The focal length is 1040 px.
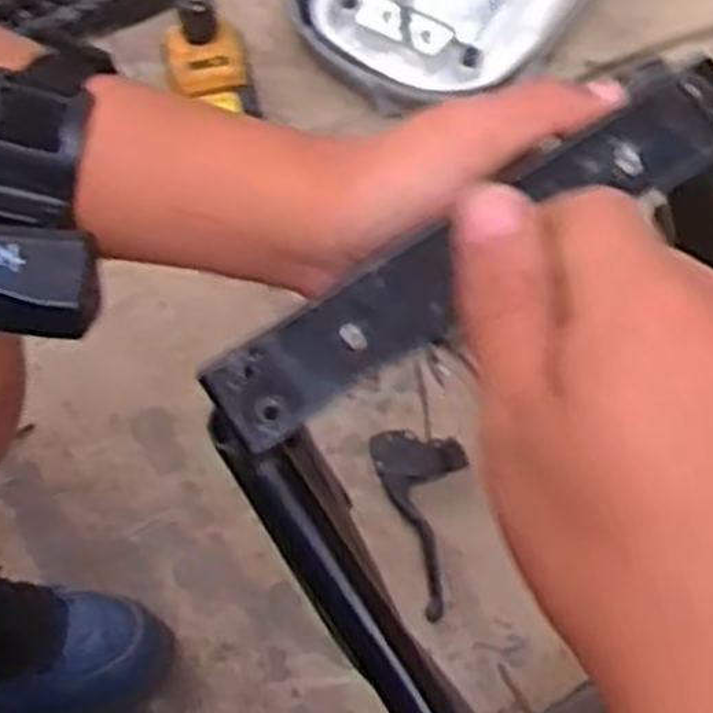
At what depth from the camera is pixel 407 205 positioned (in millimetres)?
365

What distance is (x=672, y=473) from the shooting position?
0.683 feet

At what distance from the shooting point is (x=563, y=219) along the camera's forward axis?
0.24 m

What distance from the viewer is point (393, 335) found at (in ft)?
1.12

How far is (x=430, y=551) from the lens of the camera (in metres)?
0.82

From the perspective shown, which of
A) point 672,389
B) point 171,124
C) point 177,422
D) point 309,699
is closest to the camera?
point 672,389

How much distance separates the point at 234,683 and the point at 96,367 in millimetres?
306

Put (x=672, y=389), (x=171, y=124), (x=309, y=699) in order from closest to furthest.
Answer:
(x=672, y=389)
(x=171, y=124)
(x=309, y=699)

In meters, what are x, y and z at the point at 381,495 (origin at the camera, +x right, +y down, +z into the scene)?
(0.021, 0.114, 0.855)

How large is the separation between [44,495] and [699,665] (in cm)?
73.8

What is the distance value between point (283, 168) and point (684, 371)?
0.636 ft

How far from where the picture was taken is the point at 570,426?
22.0 centimetres

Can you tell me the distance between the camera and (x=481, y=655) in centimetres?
79.3

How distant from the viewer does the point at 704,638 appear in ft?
0.66

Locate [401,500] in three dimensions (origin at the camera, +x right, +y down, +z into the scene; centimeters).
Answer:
(3.7, 11.8, 84.8)

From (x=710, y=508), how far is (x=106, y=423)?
2.458ft

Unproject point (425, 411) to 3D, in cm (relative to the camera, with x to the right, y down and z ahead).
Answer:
(5.9, 4.8, 89.5)

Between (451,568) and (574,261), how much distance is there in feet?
2.06

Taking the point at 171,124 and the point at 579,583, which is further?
the point at 171,124

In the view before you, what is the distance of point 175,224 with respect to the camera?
0.38 m

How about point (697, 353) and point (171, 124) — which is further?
point (171, 124)

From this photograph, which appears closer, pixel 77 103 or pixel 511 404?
pixel 511 404

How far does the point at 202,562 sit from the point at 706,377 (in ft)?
2.21
